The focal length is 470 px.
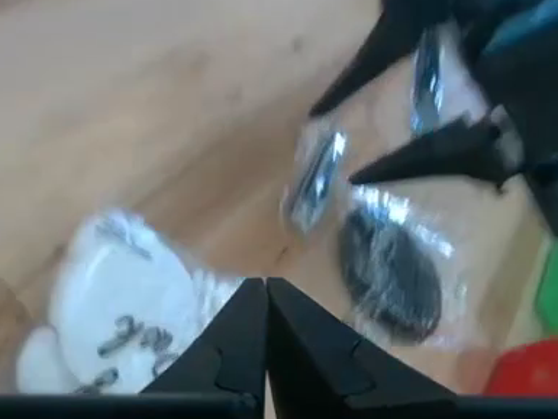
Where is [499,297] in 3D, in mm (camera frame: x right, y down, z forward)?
(178, 72, 400)

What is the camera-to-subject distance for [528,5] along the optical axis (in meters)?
0.20

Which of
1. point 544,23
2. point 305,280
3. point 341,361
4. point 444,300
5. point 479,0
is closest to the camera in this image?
point 341,361

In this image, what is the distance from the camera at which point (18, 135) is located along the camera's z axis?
0.18 meters

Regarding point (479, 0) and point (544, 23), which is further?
point (479, 0)

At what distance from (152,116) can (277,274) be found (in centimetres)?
10.3

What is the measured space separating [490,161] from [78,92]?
193 millimetres

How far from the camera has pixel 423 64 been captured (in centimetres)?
41.9

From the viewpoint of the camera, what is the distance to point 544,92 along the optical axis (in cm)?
17.4

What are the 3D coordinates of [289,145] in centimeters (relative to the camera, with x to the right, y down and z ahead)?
(0.5, -3.8, 28.3)

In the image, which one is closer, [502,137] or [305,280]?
[502,137]

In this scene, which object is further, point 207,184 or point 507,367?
point 507,367

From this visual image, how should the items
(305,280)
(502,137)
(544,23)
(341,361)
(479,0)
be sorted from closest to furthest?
(341,361), (544,23), (479,0), (502,137), (305,280)

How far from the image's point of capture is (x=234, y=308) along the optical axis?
0.09m

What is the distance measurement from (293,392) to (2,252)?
137 mm

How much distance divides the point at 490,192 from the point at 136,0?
34.2 cm

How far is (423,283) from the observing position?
0.33 metres

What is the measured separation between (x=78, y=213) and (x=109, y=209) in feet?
0.04

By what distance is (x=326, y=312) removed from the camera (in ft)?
0.28

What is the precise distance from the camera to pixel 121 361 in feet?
0.54

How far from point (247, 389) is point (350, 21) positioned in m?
0.35

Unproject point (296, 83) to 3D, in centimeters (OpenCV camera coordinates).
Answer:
(1.0, -8.0, 30.3)

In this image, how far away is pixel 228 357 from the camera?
0.07 meters
